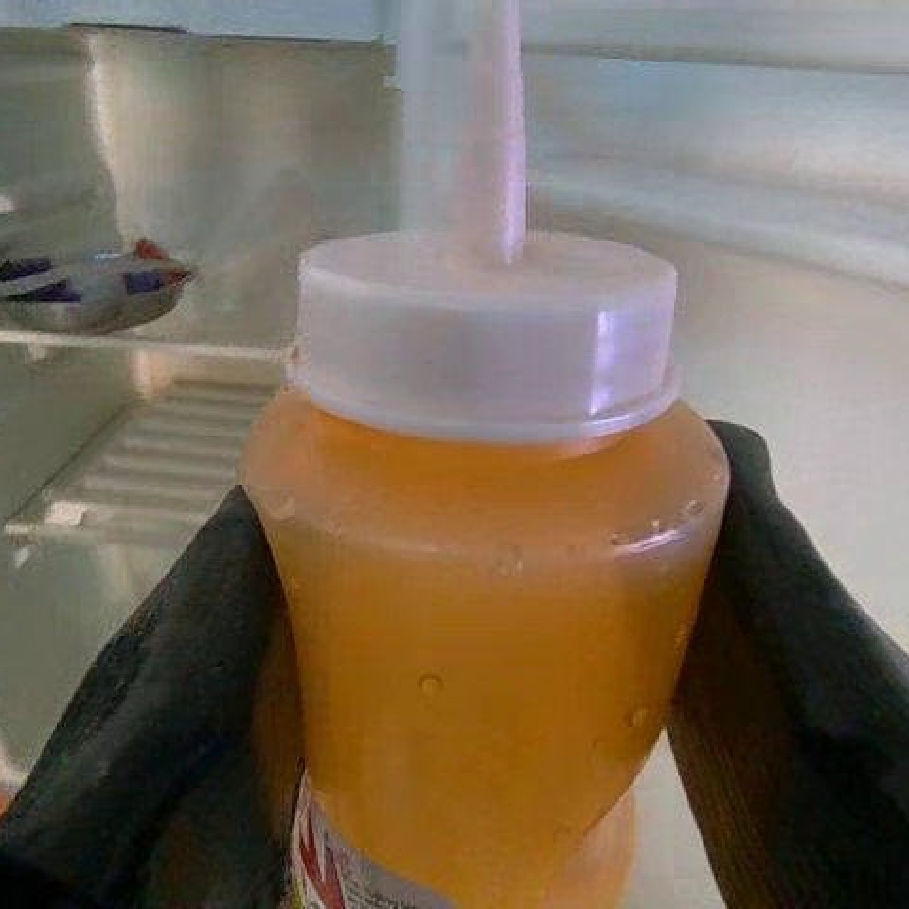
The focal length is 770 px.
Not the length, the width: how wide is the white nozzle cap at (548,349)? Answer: about 1.4 centimetres
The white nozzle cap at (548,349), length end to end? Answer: about 3.2 centimetres
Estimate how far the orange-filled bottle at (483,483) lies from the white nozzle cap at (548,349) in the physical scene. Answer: about 1.2 centimetres
